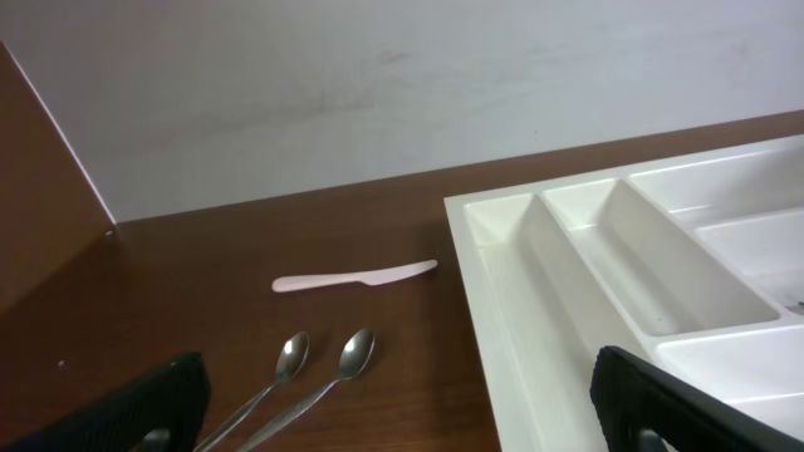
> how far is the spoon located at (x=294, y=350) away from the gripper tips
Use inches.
about 10.4 in
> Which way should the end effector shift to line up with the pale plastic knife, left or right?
left
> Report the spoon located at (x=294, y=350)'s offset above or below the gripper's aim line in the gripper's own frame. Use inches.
down: 6.5 in
